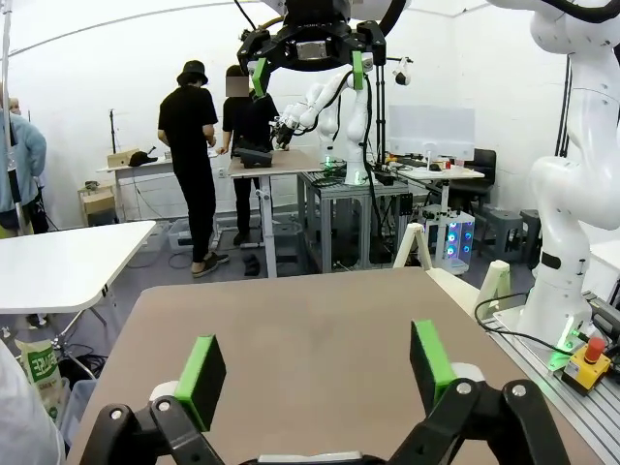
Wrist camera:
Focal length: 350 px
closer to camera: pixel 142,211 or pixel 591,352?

pixel 591,352

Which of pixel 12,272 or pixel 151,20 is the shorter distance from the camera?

pixel 12,272

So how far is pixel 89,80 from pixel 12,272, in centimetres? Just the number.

364

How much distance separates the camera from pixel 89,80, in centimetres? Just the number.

325

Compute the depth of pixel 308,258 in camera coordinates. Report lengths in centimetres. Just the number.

248

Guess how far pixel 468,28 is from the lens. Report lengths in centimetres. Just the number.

341

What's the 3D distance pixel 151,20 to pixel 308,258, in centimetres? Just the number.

328

